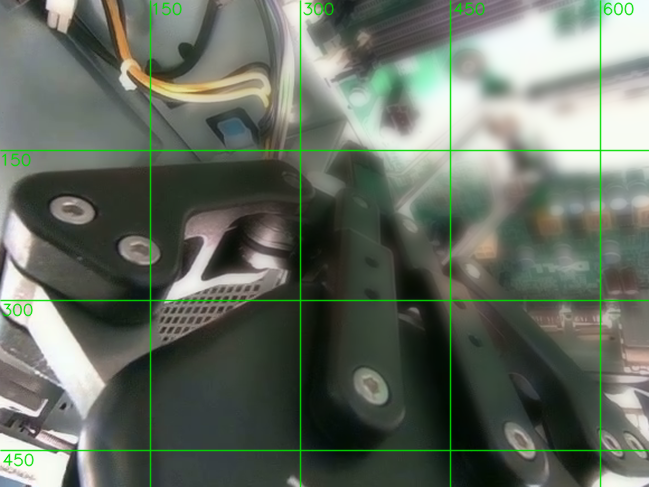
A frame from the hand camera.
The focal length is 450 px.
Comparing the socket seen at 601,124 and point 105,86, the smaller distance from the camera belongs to the socket seen at 601,124.
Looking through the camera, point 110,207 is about 8.0 cm away.
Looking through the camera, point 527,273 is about 23.8 cm away.
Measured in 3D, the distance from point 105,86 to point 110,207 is 16.0 cm.
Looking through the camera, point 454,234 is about 22.2 cm away.
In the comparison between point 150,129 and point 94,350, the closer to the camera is point 94,350.
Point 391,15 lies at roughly 14.5 cm from the camera.
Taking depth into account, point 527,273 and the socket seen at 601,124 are 10.4 cm apart.
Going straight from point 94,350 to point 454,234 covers 18.5 cm.
